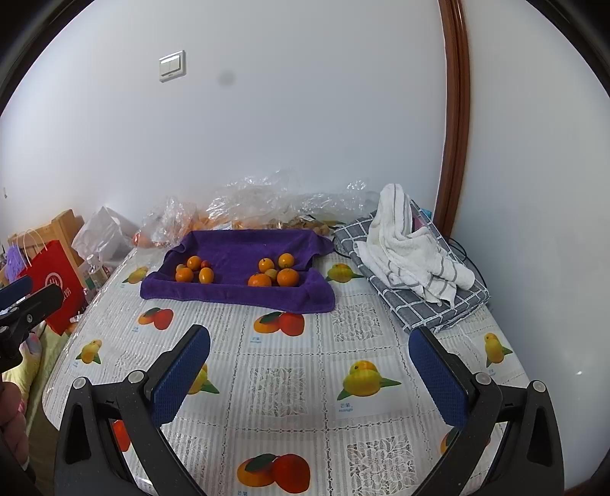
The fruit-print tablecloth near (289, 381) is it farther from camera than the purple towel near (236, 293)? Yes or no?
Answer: no
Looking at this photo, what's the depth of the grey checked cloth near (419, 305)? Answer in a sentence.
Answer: The estimated depth of the grey checked cloth near (419, 305) from the camera is 14.3 inches.
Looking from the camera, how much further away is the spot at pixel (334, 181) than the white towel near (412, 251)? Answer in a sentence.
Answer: The depth gap between the white towel near (412, 251) and the farther spot at pixel (334, 181) is 9.2 inches.
